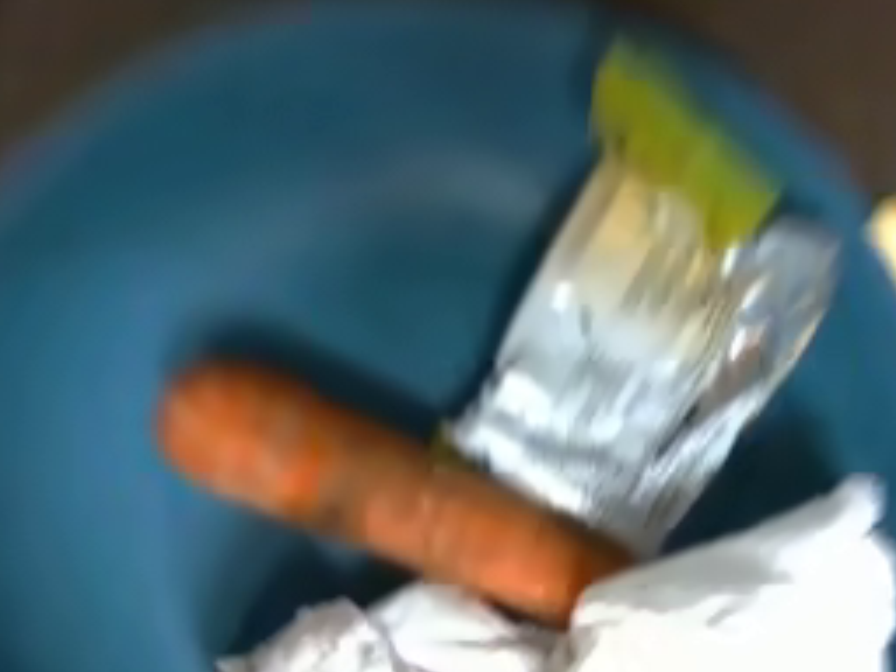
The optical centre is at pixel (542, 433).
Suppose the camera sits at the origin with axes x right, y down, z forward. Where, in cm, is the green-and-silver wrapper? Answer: (2.1, -1.9, 24.5)
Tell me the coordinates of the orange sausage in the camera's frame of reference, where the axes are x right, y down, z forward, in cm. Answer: (-3.2, 1.0, 22.7)
